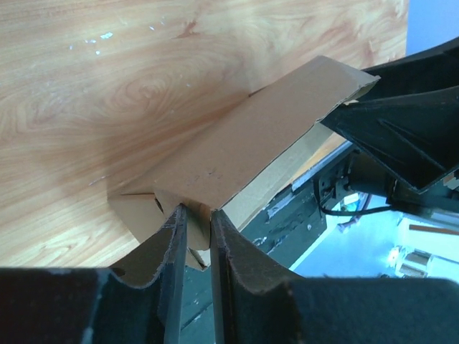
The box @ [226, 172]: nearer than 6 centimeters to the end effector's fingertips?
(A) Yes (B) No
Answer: A
